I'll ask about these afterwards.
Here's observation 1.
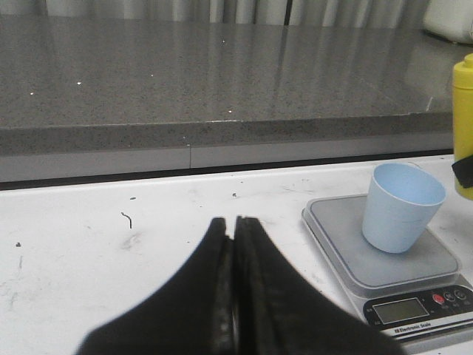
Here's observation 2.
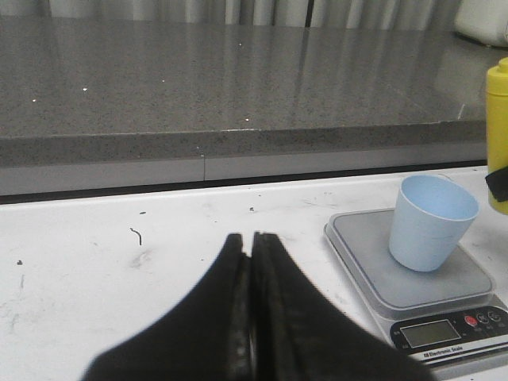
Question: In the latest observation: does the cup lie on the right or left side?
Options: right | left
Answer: right

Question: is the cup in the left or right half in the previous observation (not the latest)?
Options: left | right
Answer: right

